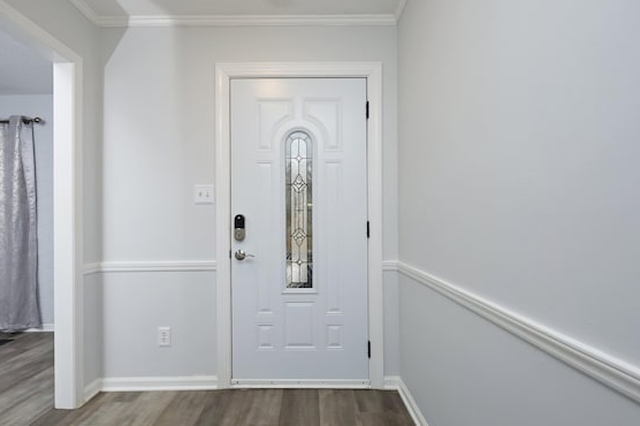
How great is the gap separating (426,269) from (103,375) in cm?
220

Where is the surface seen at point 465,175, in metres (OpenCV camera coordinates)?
(0.55, -0.14, 1.35)

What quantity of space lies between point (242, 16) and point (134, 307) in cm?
207

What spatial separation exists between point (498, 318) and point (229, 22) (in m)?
2.33

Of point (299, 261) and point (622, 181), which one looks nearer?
point (622, 181)

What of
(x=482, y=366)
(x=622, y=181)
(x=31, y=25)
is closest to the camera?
(x=622, y=181)

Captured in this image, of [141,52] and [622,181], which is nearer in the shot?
[622,181]

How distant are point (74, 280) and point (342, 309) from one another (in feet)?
5.51

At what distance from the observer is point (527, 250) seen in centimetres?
97

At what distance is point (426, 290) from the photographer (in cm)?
181

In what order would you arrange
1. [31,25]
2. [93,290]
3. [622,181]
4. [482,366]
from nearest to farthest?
1. [622,181]
2. [482,366]
3. [31,25]
4. [93,290]

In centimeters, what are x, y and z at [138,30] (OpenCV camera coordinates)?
(-122, -123, 235)

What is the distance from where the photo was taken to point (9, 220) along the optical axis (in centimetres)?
342

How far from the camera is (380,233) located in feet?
7.74

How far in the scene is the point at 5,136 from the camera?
11.4 feet

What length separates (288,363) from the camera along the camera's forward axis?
2.34 m

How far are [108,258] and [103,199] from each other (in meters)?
0.40

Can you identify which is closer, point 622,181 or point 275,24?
point 622,181

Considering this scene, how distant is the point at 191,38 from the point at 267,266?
1.62 meters

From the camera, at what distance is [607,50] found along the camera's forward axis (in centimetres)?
71

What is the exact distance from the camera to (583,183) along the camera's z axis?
0.77 m

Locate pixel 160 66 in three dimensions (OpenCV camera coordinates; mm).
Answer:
(-1078, -987, 2355)

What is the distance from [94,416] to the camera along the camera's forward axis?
197 centimetres
